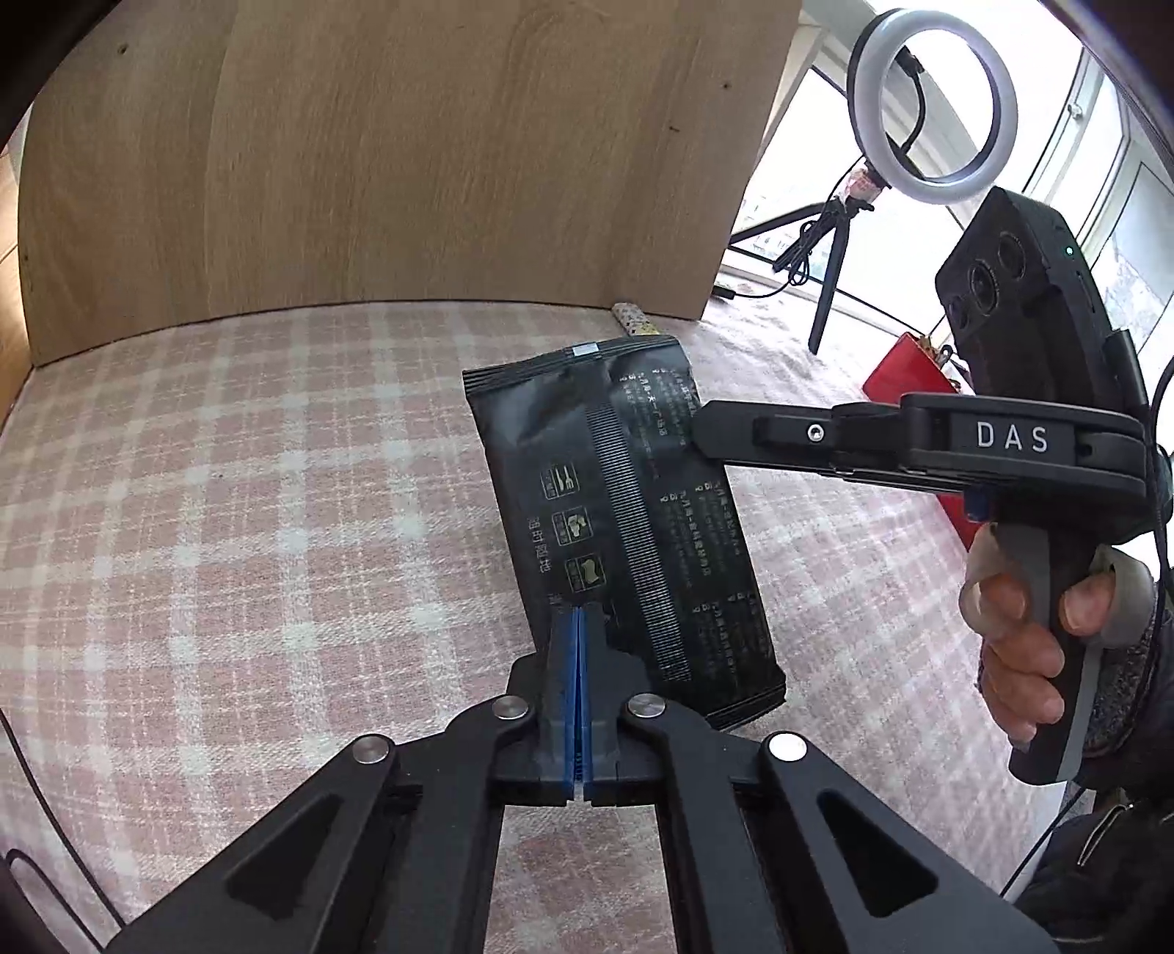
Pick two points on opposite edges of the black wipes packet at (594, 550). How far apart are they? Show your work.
Real span ≈ 7.2 cm
Opposite edges: (516, 573), (734, 510)
Apparent span = √((734 − 516)² + (573 − 510)²) = 227 px
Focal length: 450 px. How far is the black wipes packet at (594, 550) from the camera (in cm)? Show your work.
Distance = focal length × real span / apparent span = 450 × 7.2 / 227 = 14.3 cm
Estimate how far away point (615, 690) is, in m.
0.085
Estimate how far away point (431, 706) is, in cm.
13.2
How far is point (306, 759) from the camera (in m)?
0.105
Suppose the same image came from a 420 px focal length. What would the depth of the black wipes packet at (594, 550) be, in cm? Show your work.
Distance = focal length × real span / apparent span = 420 × 7.2 / 227 = 13.3 cm
